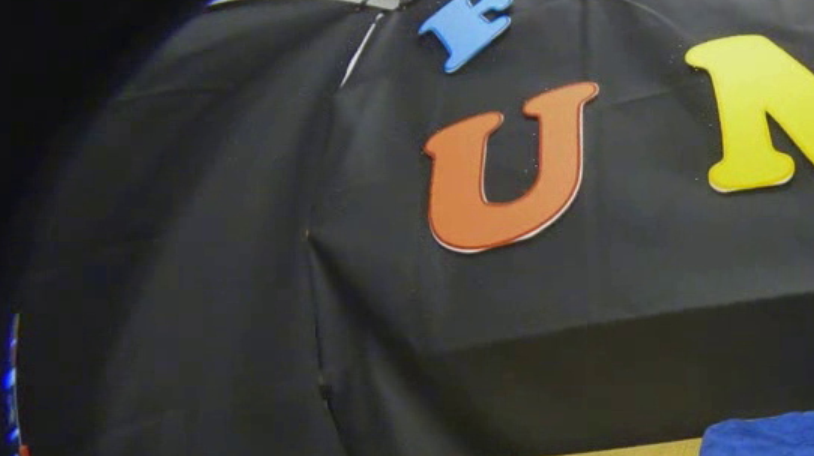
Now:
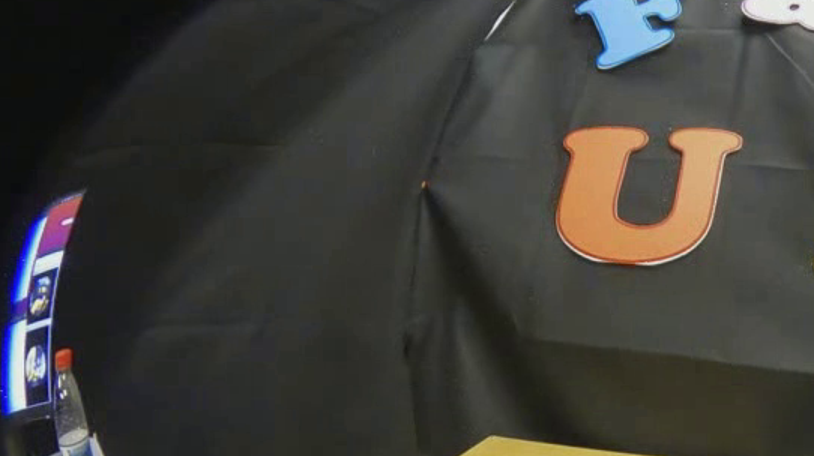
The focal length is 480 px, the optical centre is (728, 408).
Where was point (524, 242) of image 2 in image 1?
[404, 255]
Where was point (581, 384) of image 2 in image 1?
[496, 388]
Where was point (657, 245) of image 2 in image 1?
[531, 214]
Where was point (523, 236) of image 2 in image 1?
[401, 250]
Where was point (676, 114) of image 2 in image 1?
[526, 86]
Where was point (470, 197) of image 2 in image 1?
[351, 229]
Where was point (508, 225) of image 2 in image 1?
[389, 244]
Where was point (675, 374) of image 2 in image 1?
[586, 348]
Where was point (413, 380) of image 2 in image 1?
[344, 427]
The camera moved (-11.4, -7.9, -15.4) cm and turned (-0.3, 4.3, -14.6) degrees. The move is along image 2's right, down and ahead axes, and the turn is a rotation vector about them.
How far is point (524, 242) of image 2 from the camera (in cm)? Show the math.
Same point in image 1: (404, 255)
Lens distortion: too large to triangulate
Estimated depth ≈ 70.0 cm
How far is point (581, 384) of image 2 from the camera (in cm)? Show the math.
Same point in image 1: (496, 388)
Lens distortion: too large to triangulate
Estimated depth ≈ 74.5 cm
